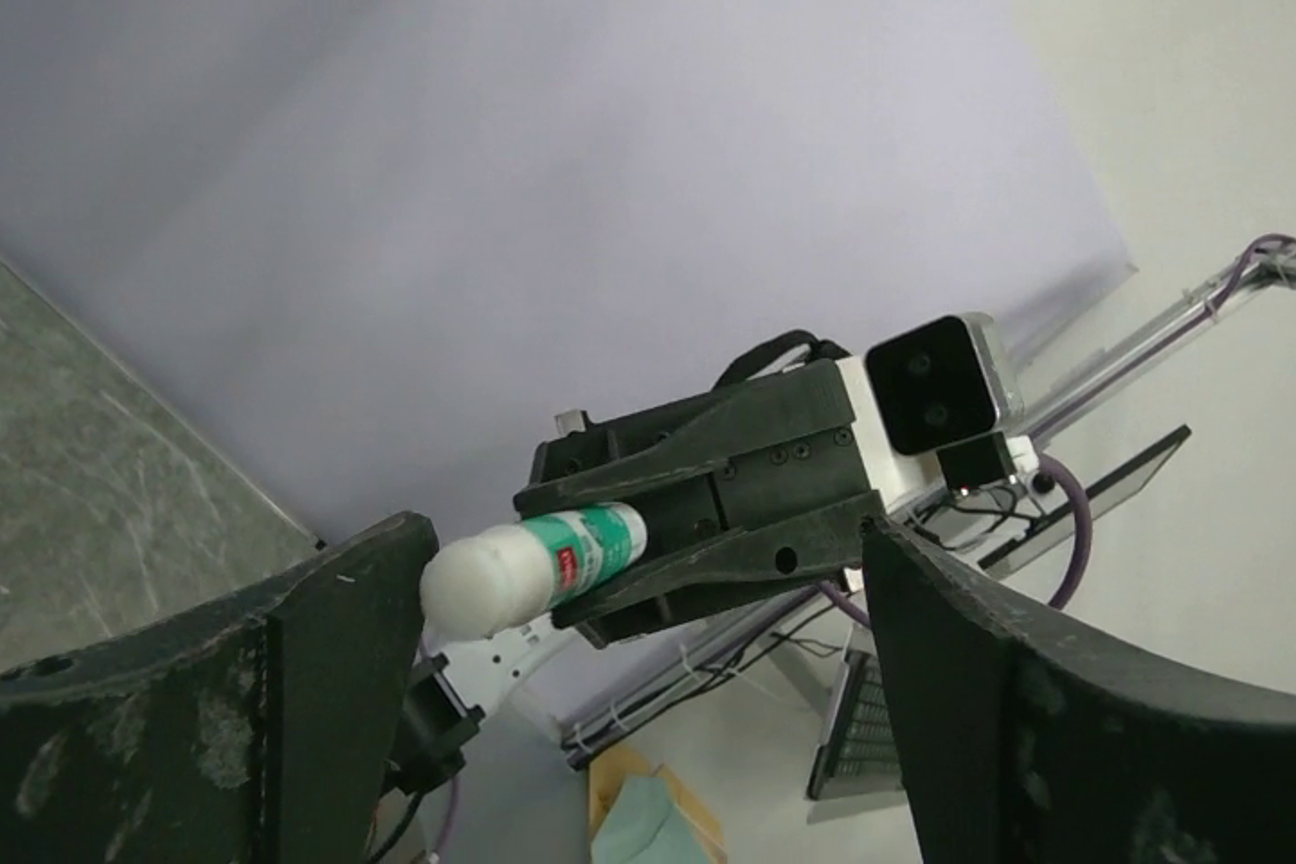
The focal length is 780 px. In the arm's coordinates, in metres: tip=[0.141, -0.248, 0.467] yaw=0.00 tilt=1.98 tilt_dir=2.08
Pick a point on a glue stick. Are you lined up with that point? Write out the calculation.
Glue stick: pixel (508, 571)
Going straight down, the gripper lands at: (586, 577)
Error right in the picture ≈ -0.014 m
Error up in the picture ≈ -0.021 m
Picture right, in the arm's axes = (cos(yaw), sin(yaw)) = (cos(0.00), sin(0.00)) = (1.000, 0.000)
Picture up, in the arm's axes = (-sin(yaw), cos(yaw)) = (0.000, 1.000)
Move = error right * picture right + error up * picture up = -0.014 * (1.000, 0.000) + (-0.021) * (0.000, 1.000) = (-0.014, -0.021) m
New position = tip + move = (0.141, -0.248) + (-0.014, -0.021) = (0.127, -0.269) m
Length of the move = sqrt((-0.014)^2 + (-0.021)^2) = 0.025 m
Lined up (within 0.02 m)? 0.025 >= 0.02, so no
